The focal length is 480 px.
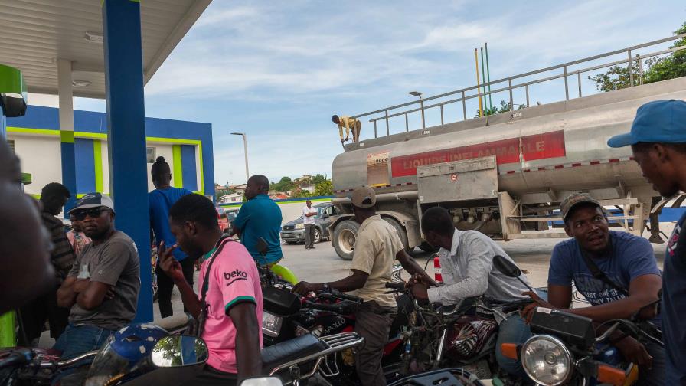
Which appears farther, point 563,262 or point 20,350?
point 563,262

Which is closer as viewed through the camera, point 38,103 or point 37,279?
point 37,279

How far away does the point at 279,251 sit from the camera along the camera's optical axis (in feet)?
17.7

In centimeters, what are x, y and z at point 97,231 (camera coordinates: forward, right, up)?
(308, -158, -25)

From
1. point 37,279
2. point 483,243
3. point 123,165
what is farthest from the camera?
point 123,165

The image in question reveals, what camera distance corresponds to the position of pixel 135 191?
4.41 metres

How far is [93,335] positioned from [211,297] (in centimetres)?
117

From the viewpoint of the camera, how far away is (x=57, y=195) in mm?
4875

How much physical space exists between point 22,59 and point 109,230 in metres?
7.30

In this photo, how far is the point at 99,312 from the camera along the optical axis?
9.57ft

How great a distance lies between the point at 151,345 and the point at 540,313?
1651mm

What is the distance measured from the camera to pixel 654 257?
8.57 feet

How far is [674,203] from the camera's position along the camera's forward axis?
9250 mm

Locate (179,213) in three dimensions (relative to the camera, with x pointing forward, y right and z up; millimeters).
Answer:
(2328, -796, -99)

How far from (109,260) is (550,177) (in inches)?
342

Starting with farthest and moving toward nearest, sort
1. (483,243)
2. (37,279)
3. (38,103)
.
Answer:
(38,103)
(483,243)
(37,279)

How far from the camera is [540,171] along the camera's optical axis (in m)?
9.59

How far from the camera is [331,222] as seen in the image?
13.6 meters

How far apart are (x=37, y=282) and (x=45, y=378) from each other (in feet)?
6.25

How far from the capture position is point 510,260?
10.2 feet

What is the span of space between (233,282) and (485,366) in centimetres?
181

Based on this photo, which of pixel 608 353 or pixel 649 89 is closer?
pixel 608 353

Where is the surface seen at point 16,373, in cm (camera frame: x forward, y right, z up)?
(197, -134, -74)
